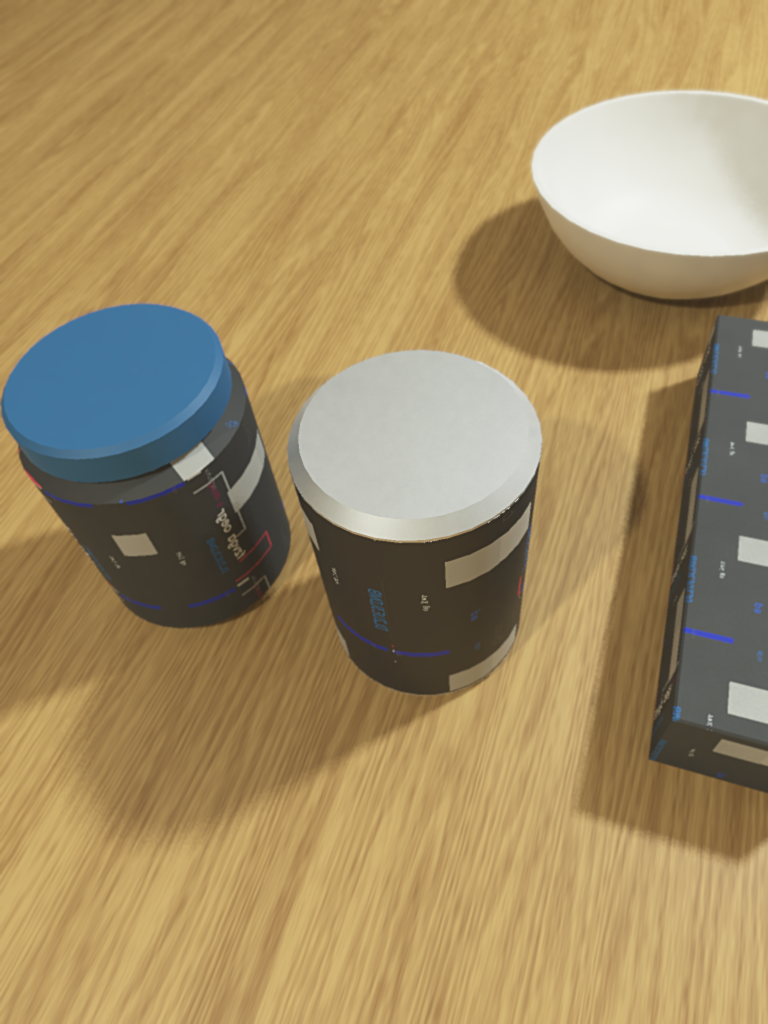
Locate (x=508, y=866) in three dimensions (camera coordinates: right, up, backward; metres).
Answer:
(0.041, -0.116, -0.238)

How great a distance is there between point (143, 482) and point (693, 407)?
0.256m

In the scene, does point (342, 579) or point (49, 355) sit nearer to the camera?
point (342, 579)

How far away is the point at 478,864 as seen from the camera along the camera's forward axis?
0.239m

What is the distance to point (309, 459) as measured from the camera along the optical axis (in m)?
0.205

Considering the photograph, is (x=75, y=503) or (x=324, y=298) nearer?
(x=75, y=503)

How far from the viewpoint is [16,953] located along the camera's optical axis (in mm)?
236

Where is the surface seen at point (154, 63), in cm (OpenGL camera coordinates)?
(-20.7, 40.5, -65.7)

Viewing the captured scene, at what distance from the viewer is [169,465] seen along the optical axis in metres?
0.231

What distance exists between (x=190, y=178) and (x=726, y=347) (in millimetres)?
395

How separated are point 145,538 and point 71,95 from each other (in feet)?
1.862

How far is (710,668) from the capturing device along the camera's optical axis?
23.3 cm

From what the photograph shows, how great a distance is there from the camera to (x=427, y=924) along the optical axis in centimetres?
23.0

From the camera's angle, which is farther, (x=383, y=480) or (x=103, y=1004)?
(x=103, y=1004)

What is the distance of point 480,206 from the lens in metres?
0.472

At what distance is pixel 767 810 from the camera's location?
0.792 feet

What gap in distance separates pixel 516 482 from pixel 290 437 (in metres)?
0.068

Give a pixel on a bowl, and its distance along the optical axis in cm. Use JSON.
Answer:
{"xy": [662, 191], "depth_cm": 44.4}
